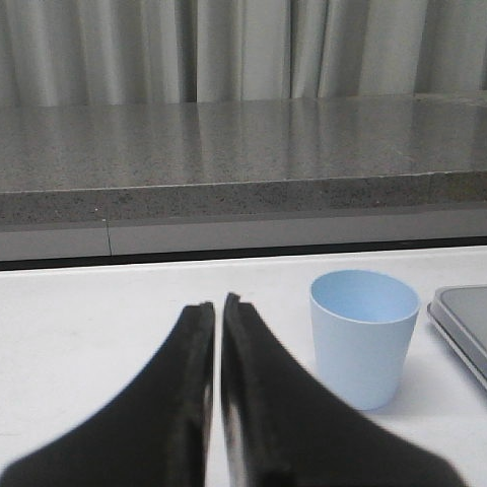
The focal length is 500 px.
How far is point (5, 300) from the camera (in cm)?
52.1
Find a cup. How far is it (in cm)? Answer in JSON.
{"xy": [363, 336], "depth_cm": 32.9}
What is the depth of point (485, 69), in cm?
117.6
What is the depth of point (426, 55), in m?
1.172
